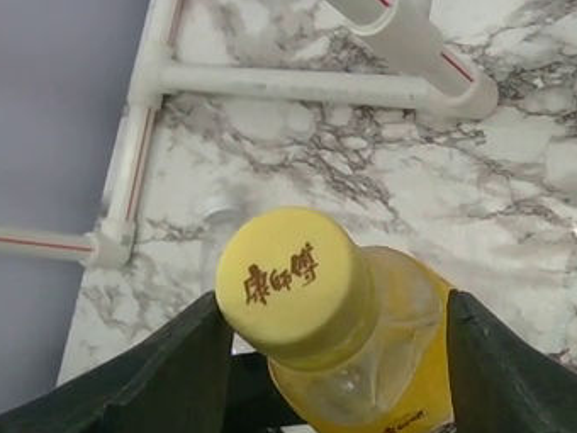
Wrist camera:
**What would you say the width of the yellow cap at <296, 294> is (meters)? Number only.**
0.035

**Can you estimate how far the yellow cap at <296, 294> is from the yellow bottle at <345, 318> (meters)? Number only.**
0.011

